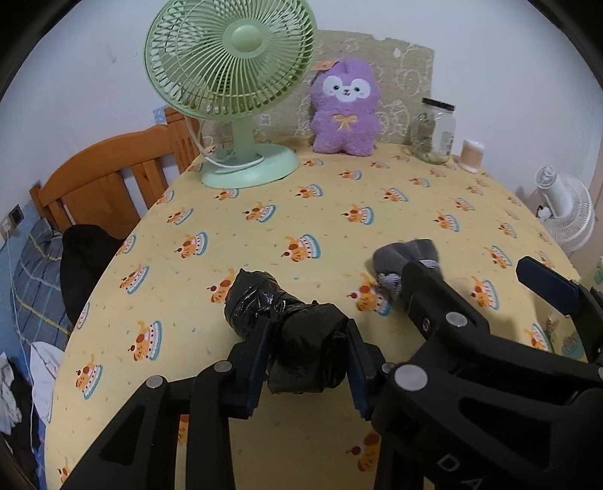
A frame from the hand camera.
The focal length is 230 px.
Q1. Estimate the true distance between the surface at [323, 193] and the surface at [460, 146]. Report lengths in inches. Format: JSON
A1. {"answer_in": 19.4}

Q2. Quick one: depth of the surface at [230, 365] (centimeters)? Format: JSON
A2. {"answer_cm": 7.4}

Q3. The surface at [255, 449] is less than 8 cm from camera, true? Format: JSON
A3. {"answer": false}

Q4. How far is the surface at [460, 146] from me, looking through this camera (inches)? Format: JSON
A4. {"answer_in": 18.5}

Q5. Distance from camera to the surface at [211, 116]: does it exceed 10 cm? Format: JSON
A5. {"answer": true}

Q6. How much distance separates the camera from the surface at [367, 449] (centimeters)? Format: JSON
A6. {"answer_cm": 10.0}

